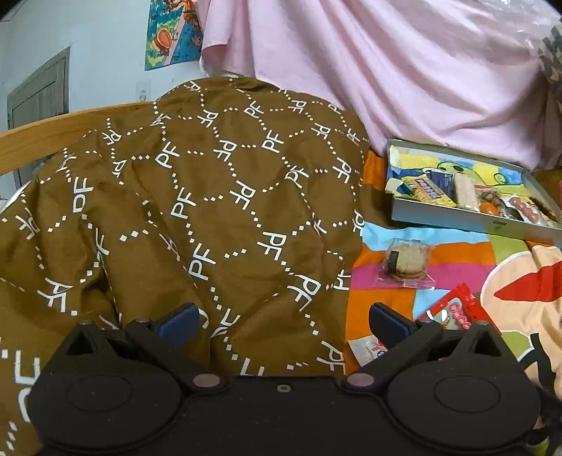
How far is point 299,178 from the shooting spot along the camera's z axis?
0.31m

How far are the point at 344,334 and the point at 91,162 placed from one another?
12.01 inches

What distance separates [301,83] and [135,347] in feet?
1.80

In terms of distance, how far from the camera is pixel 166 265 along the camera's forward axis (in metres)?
0.18

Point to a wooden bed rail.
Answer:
(52, 129)

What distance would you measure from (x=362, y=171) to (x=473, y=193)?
0.612ft

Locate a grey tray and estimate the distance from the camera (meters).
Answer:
(456, 219), 0.307 meters

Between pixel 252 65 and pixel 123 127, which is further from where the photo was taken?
pixel 252 65

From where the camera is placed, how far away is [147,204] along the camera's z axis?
0.22m

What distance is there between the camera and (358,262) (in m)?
0.30

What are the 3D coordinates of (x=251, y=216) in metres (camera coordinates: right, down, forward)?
(-0.037, -0.028, 0.290)

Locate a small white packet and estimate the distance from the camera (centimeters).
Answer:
(369,349), 21.0 centimeters

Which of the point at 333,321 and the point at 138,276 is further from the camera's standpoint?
the point at 333,321

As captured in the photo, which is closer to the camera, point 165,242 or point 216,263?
point 165,242

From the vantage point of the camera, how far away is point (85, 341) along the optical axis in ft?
0.23

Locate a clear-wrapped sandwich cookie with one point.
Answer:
(405, 261)

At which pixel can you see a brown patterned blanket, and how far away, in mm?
(193, 210), 266 mm

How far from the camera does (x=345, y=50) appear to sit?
0.43 meters

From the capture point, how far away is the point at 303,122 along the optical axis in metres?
0.36

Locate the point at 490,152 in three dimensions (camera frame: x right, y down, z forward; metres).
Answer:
(0.458, -0.199, 0.423)

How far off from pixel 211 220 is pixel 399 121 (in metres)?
0.43

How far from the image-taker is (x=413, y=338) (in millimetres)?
80

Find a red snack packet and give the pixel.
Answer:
(456, 310)
